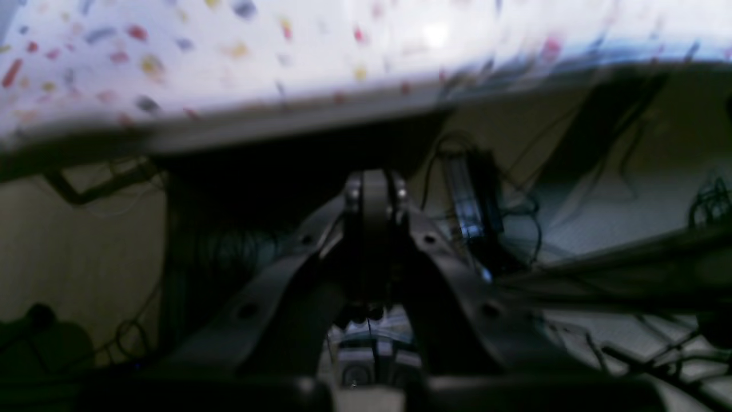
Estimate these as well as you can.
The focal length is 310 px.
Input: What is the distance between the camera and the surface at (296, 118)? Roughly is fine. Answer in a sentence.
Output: The z-distance from the camera to the surface at (296, 118) is 16 centimeters.
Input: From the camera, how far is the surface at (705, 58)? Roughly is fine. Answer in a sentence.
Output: The image puts the surface at (705, 58) at a depth of 15 centimeters.
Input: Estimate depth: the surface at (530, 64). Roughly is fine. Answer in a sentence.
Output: The camera is separated from the surface at (530, 64) by 15 centimeters.
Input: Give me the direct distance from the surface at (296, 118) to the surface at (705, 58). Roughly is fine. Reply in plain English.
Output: Straight-line distance, the surface at (296, 118) to the surface at (705, 58): 21 centimeters.
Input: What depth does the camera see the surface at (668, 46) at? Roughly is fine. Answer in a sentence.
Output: In this image, the depth of the surface at (668, 46) is roughly 15 centimeters.
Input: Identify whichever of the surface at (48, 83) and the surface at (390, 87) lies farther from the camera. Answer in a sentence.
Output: Given the surface at (48, 83) and the surface at (390, 87), the farther one from the lens is the surface at (48, 83).
